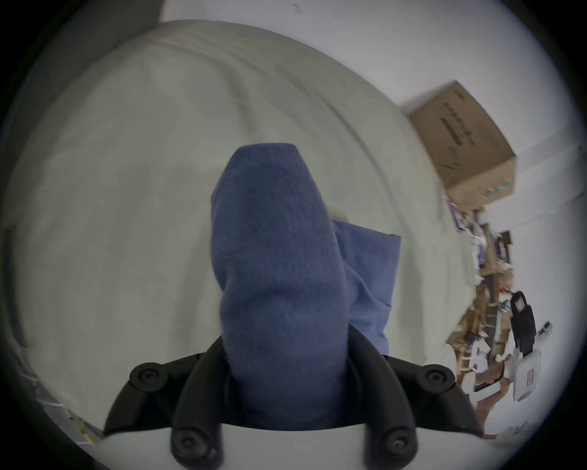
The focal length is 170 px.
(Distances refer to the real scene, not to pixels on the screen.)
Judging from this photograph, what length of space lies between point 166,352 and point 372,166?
38.8 cm

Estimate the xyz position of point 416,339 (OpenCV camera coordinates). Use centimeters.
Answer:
(23.5, 19.9, 23.8)

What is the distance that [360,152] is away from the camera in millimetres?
283

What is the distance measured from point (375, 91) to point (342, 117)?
0.630 metres

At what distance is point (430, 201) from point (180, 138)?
2.060 feet

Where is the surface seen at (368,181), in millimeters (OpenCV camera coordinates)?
(125, -91, 265)

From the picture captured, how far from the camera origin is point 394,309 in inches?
8.67

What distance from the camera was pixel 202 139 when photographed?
15.3 cm

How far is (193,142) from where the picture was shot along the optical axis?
0.483ft

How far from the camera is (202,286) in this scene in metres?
0.124

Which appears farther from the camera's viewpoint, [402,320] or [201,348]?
[402,320]

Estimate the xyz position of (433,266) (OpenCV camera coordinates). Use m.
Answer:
(0.337, 0.073, 0.327)

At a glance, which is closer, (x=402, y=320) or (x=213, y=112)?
(x=213, y=112)

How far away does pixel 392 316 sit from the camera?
21.4 cm

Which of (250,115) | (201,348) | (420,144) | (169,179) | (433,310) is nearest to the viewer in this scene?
(201,348)

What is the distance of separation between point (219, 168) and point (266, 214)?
12.9 cm

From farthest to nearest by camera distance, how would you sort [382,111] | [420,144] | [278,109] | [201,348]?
[420,144]
[382,111]
[278,109]
[201,348]

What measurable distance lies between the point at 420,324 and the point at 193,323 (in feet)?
1.221

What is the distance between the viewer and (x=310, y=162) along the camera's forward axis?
21.3 cm

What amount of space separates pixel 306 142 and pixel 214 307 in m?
0.228

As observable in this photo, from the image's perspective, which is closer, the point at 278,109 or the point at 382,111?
the point at 278,109

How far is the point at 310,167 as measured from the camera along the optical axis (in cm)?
21.0

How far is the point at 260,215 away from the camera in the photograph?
61 mm
